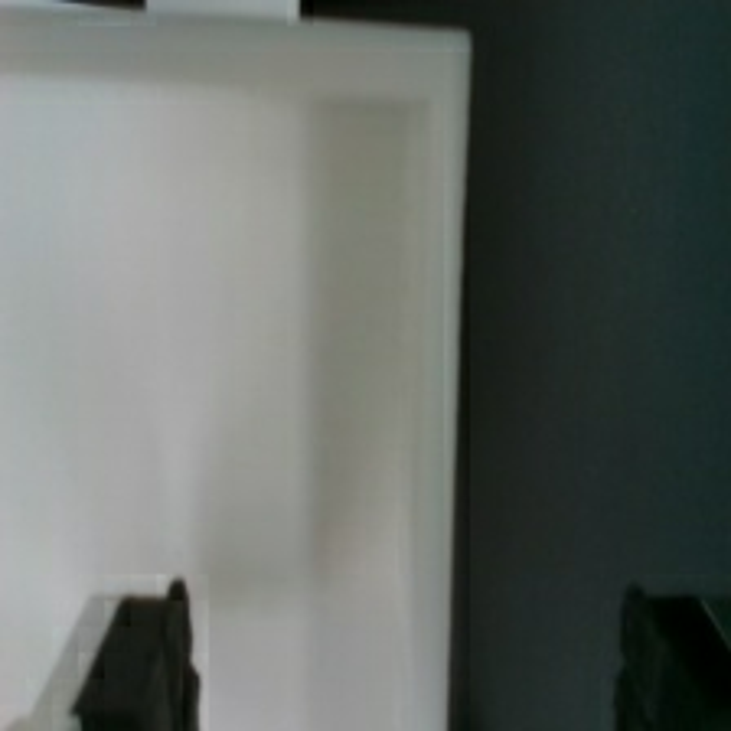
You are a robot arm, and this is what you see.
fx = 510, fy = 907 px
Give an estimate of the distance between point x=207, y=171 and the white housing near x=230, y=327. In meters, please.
They're about 0.031 meters apart.
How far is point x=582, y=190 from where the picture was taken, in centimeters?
About 18.6 centimeters.
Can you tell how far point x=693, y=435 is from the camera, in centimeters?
The camera is 20.0 centimeters from point x=693, y=435.
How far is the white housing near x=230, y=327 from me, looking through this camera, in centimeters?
18.1 centimeters, roughly.
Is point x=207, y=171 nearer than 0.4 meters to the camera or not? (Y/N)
Y
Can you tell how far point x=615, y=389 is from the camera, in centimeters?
It's 19.6 centimeters away.
